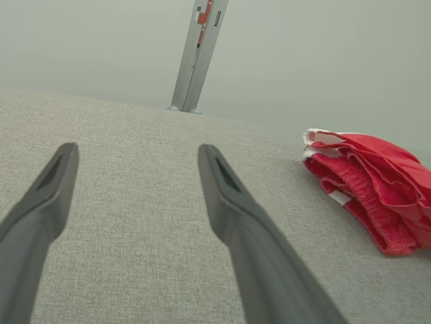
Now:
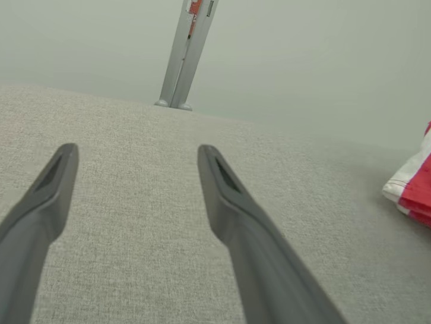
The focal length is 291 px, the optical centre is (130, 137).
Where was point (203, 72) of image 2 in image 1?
[213, 79]
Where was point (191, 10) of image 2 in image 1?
[199, 21]
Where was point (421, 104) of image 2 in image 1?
[430, 105]
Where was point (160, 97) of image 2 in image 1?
[172, 103]
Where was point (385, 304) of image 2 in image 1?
[381, 279]
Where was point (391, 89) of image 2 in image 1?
[398, 91]
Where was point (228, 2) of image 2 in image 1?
[235, 12]
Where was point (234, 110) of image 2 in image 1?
[244, 114]
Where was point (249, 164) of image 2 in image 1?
[257, 160]
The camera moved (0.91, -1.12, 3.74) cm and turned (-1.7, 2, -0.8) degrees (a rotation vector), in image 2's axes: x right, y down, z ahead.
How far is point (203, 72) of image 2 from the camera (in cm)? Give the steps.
Same point in image 1: (213, 79)
Lens distortion: small
Without the rotation = (213, 79) rotated by (1.7, -2, 0.8) degrees = (203, 72)
Disparity in x = 203 - 203 = 0 px, too small to triangulate
Depth ≈ 74.5 cm
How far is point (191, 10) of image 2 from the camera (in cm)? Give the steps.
Same point in image 1: (199, 21)
Lens distortion: small
Without the rotation = (199, 21) rotated by (1.7, -2, 0.8) degrees = (191, 13)
Disparity in y = 13 - 10 = 3 px, too small to triangulate
Depth ≈ 66.4 cm
